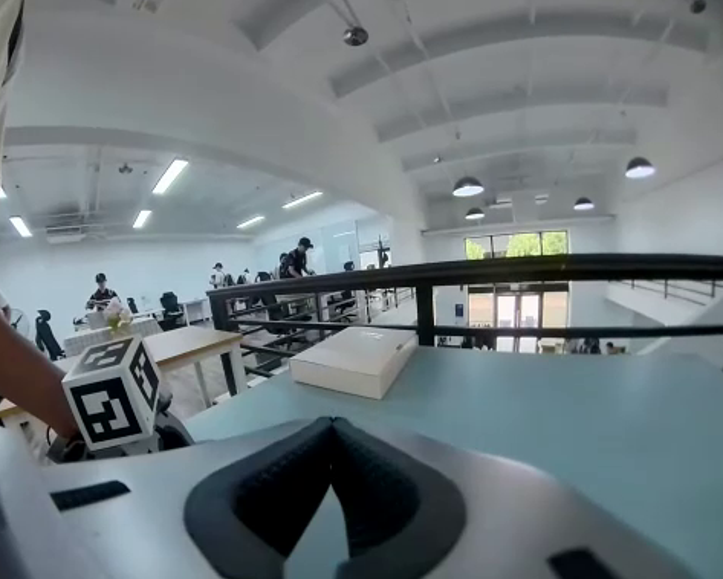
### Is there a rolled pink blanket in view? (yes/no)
No

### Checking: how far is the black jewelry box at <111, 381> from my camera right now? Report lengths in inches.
I'd need a view that shows the black jewelry box, and this one doesn't.

### Order the spot at pixel <491, 376> and the spot at pixel <439, 269> by distance to the camera: which is closest?
I'd say the spot at pixel <491, 376>.

